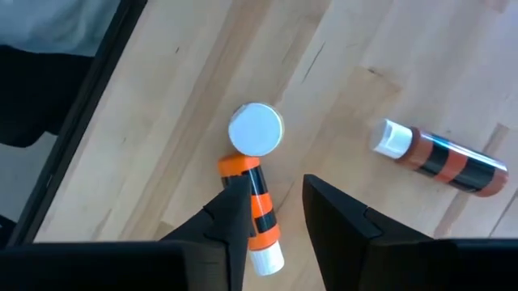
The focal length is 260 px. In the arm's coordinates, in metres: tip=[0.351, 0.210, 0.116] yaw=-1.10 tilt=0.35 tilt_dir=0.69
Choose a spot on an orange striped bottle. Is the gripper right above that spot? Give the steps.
Orange striped bottle: at (450, 162)
Going straight down, the gripper lands at: (280, 161)
Error right in the image ≈ 0.128 m
Error up in the image ≈ 0.002 m
Image right, in the arm's axes = (cos(yaw), sin(yaw)) = (cos(-1.10), sin(-1.10)) = (0.454, -0.891)
Image up, in the arm's axes = (-sin(yaw), cos(yaw)) = (0.891, 0.454)
Move = error right × image right + error up × image up = 0.128 × (0.454, -0.891) + 0.002 × (0.891, 0.454) = (0.060, -0.113) m
Goal = tip + move = (0.351, 0.210) + (0.060, -0.113) = (0.411, 0.097) m
Distance to move = √(0.060² + (-0.113)²) = 0.128 m
Lined up (within 0.02 m)? 0.128 ≥ 0.02, so no
